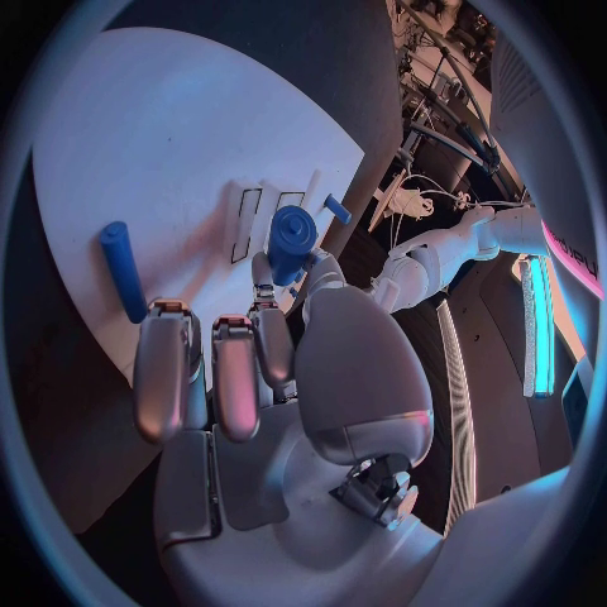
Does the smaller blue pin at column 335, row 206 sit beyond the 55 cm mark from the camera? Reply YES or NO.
NO.
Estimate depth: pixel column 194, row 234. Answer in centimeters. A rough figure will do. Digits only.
10
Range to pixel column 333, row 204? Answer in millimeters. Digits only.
228
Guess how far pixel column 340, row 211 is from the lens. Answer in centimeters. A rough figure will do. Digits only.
22
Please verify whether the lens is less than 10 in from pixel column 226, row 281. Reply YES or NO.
YES.
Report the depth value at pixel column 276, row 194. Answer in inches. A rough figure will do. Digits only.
5
